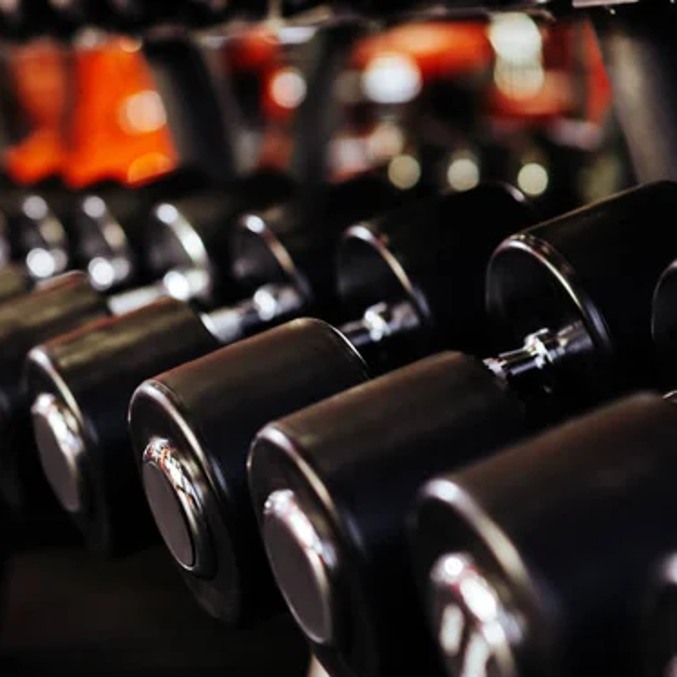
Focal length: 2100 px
From one end to the other, the dumbbell end cap @ (176, 505) is roughly eight centimetres.
The camera depth at the blurred dumbbell @ (305, 370) is one hundred eleven centimetres.
The camera depth at the black dumbbell head @ (364, 513) is ninety-eight centimetres.
